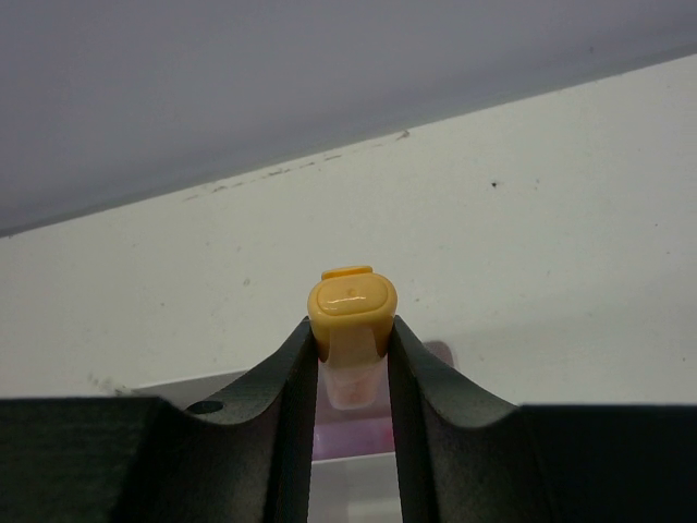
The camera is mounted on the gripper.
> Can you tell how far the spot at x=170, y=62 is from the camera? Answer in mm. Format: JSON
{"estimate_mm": 439}
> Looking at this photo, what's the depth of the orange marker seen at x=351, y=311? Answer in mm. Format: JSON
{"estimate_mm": 118}
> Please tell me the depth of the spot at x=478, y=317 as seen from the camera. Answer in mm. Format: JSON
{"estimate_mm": 351}
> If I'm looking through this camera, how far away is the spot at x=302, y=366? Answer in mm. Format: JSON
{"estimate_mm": 103}
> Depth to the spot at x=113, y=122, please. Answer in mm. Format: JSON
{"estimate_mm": 496}
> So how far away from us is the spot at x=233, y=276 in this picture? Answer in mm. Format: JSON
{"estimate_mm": 445}
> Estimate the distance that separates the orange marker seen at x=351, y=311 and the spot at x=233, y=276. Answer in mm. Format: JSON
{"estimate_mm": 350}
